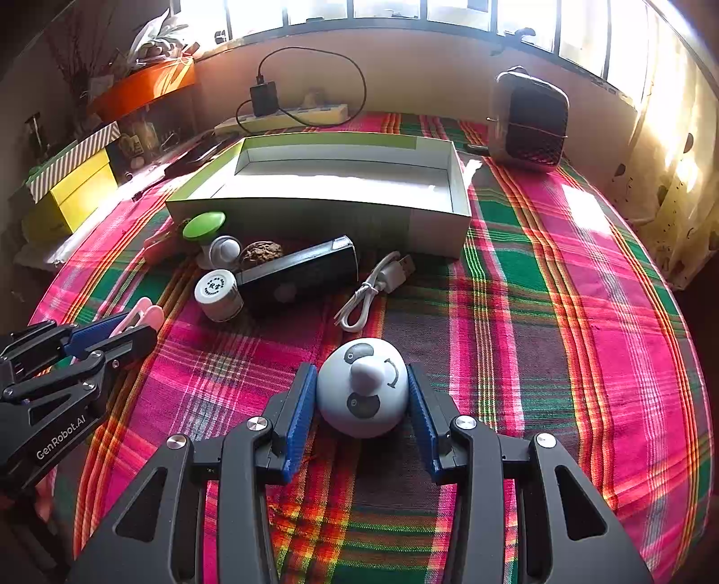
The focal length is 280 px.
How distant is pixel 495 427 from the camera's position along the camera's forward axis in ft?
0.35

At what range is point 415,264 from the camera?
174 mm

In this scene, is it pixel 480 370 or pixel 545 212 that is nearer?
pixel 480 370

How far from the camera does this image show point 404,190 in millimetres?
233

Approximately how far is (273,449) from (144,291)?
0.18 m

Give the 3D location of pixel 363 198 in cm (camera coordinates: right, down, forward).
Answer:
(0.6, -8.8, 22.6)

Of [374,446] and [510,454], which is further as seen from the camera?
[374,446]

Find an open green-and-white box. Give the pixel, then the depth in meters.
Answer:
(314,220), 0.177 meters

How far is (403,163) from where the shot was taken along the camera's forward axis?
267 mm

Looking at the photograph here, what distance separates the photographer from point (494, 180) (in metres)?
0.26

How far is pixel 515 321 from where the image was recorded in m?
0.14

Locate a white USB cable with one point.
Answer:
[372, 287]

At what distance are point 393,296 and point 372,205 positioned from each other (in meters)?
0.06

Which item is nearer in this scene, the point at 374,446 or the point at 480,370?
the point at 374,446

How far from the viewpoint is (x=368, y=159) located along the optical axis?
0.893 ft

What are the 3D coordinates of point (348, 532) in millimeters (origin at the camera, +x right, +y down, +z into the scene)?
(-4, 93, 83)

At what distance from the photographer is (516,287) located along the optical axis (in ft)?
0.53

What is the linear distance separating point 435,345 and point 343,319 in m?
0.05

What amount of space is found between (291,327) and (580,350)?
0.18 meters
